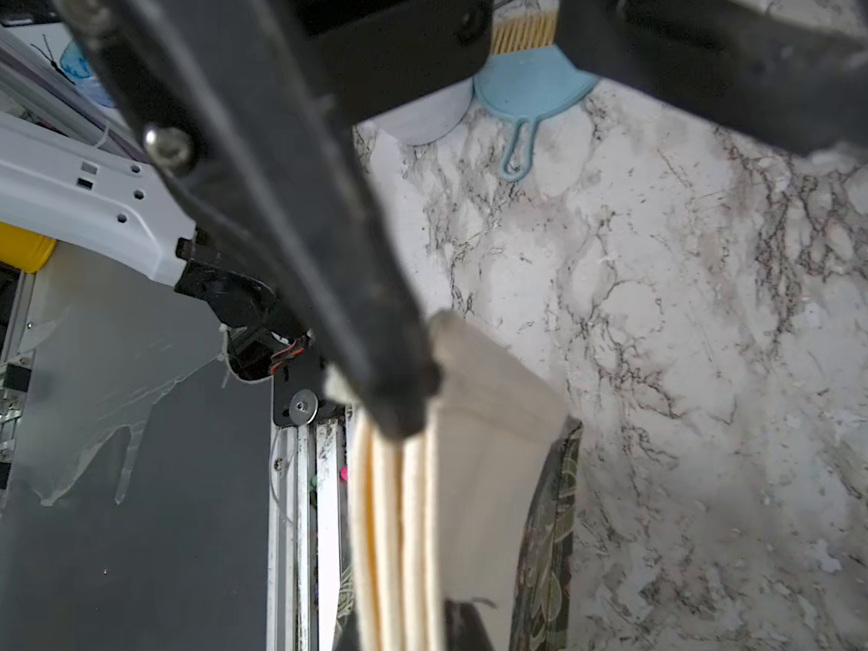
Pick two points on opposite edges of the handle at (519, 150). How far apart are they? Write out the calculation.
Real size: about 5.6 cm
Edges: (510, 181), (529, 117)
Size in pixels = sqrt((529 - 510)^2 + (181 - 117)^2) = 67 px
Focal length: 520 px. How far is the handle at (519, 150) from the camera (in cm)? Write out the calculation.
Distance = focal length * real size / size in pixels = 520 * 5.6 / 67 = 43.5 cm
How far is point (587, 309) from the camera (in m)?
0.370
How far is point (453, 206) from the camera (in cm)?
45.4
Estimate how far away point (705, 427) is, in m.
0.314
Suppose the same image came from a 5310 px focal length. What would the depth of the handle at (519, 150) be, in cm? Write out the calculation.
Distance = focal length * real size / size in pixels = 5310 * 5.6 / 67 = 443.8 cm
